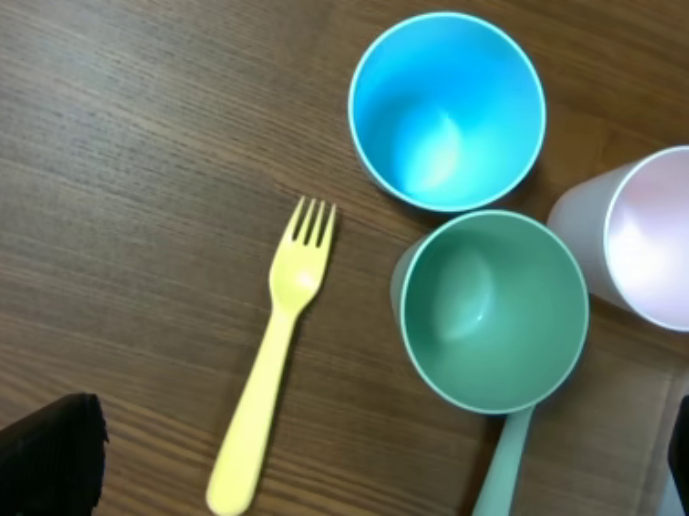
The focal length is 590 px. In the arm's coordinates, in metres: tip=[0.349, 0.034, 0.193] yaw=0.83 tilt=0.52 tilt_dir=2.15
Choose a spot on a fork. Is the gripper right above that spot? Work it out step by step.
Fork: pixel (303, 250)
Where the gripper would land: (330, 298)
Error right in the picture: about -0.014 m
Error up in the picture: about 0.025 m
Picture right, in the arm's axes = (cos(yaw), sin(yaw)) = (cos(0.83), sin(0.83)) = (0.675, 0.738)
Picture up, in the arm's axes = (-sin(yaw), cos(yaw)) = (-0.738, 0.675)
Move = error right * picture right + error up * picture up = -0.014 * (0.675, 0.738) + 0.025 * (-0.738, 0.675) = (-0.028, 0.007) m
Goal = tip + move = (0.349, 0.034) + (-0.028, 0.007) = (0.321, 0.041) m
Distance to move = sqrt((-0.028)^2 + 0.007^2) = 0.029 m
Lined up (within 0.02 m)? 0.029 >= 0.02, so no
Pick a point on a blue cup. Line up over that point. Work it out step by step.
Blue cup: pixel (449, 115)
Where the gripper would land: (330, 298)
Error right in the picture: about 0.059 m
Error up in the picture: about 0.095 m
Picture right, in the arm's axes = (cos(yaw), sin(yaw)) = (cos(0.83), sin(0.83)) = (0.675, 0.738)
Picture up, in the arm's axes = (-sin(yaw), cos(yaw)) = (-0.738, 0.675)
Move = error right * picture right + error up * picture up = 0.059 * (0.675, 0.738) + 0.095 * (-0.738, 0.675) = (-0.030, 0.108) m
Goal = tip + move = (0.349, 0.034) + (-0.030, 0.108) = (0.319, 0.142) m
Distance to move = sqrt((-0.030)^2 + 0.108^2) = 0.112 m
Lined up already (within 0.02 m)? 0.112 >= 0.02, so no
